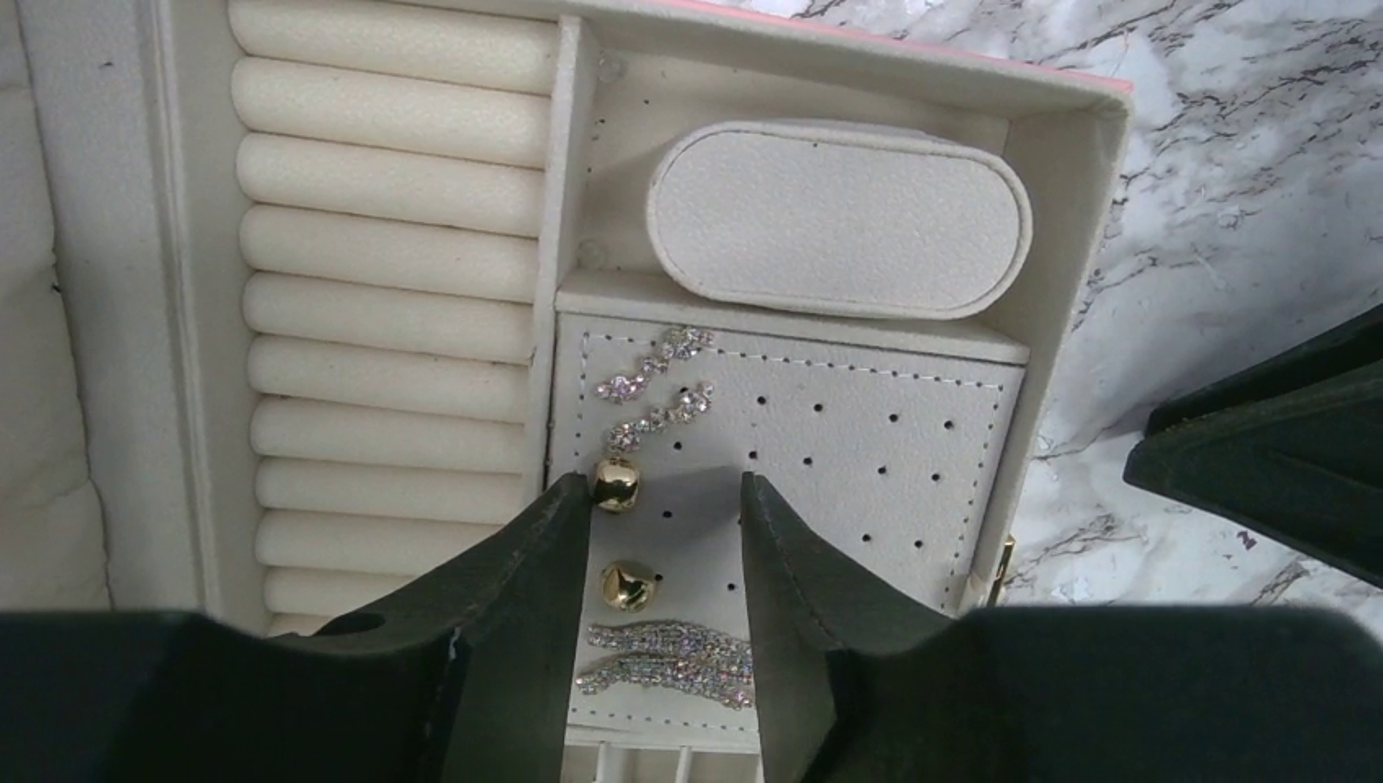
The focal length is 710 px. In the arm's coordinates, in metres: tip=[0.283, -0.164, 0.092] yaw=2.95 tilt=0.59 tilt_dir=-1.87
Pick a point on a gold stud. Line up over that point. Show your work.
Gold stud: at (627, 579)
Where the gripper would land: (663, 482)
Error right in the picture ~ -0.009 m
Error up in the picture ~ -0.023 m
Picture right, in the arm's axes = (cos(yaw), sin(yaw)) = (cos(2.95), sin(2.95)) = (-0.982, 0.190)
Picture up, in the arm's axes = (-sin(yaw), cos(yaw)) = (-0.190, -0.982)
Move = error right * picture right + error up * picture up = -0.009 * (-0.982, 0.190) + (-0.023) * (-0.190, -0.982) = (0.013, 0.021) m
Goal = tip + move = (0.283, -0.164) + (0.013, 0.021) = (0.296, -0.143) m
Length of the move = sqrt(0.013**2 + 0.021**2) = 0.025 m
Lined up before the move (within 0.02 m)? 0.025 >= 0.02, so no
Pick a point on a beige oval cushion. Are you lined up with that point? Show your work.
Beige oval cushion: at (832, 219)
Where the gripper would land: (663, 482)
Error right in the picture ~ 0.031 m
Error up in the picture ~ 0.055 m
Picture right, in the arm's axes = (cos(yaw), sin(yaw)) = (cos(2.95), sin(2.95)) = (-0.982, 0.190)
Picture up, in the arm's axes = (-sin(yaw), cos(yaw)) = (-0.190, -0.982)
Move = error right * picture right + error up * picture up = 0.031 * (-0.982, 0.190) + 0.055 * (-0.190, -0.982) = (-0.041, -0.048) m
Goal = tip + move = (0.283, -0.164) + (-0.041, -0.048) = (0.242, -0.212) m
Length of the move = sqrt((-0.041)**2 + (-0.048)**2) = 0.063 m
Lined up (within 0.02 m)? 0.063 >= 0.02, so no
